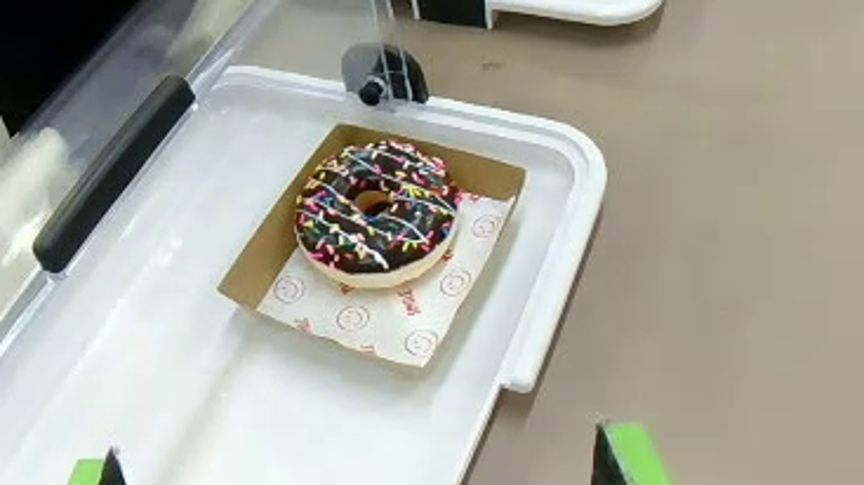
(1) What's the depth of the sprinkled chocolate donut @ (375, 220) in this frame? (in mm) Tell me briefly.
Solution: 471 millimetres.
(2) I need the width of the sprinkled chocolate donut @ (375, 220). (in mm) Tell me briefly.
Solution: I'd estimate 90 millimetres.
